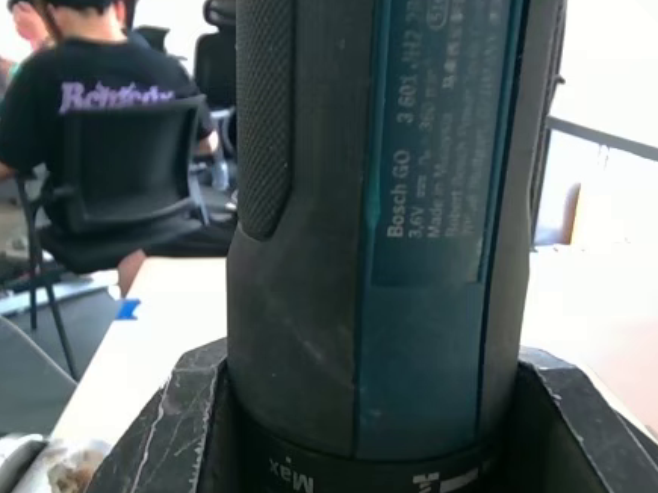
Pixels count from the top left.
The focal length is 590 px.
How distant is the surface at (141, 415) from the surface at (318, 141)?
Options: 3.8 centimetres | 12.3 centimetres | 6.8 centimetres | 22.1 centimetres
3.8 centimetres
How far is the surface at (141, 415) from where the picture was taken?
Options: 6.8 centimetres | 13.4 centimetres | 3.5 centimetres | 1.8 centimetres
6.8 centimetres
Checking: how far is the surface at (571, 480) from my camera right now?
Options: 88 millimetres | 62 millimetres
62 millimetres
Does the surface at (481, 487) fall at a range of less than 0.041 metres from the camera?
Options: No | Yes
No
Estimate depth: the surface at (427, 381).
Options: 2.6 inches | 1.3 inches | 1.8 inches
2.6 inches
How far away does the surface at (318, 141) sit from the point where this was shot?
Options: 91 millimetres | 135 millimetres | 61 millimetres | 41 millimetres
61 millimetres
